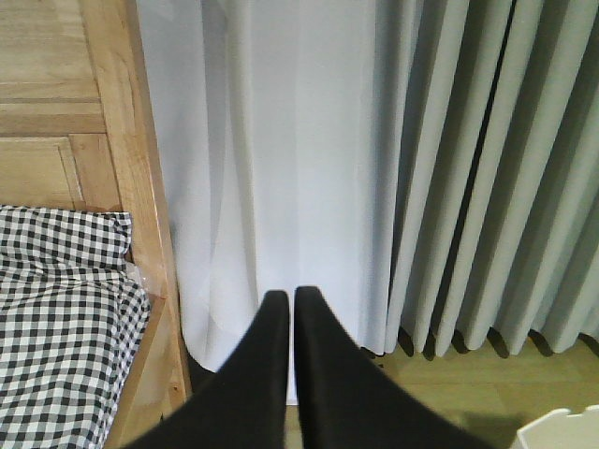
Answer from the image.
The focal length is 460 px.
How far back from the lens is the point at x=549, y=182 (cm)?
110.4cm
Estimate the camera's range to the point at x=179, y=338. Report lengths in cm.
99.4cm
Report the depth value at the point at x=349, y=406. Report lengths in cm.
6.9cm
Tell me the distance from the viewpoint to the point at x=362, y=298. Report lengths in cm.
103.3cm
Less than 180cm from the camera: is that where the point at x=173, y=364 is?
yes
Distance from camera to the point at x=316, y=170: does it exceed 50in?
no
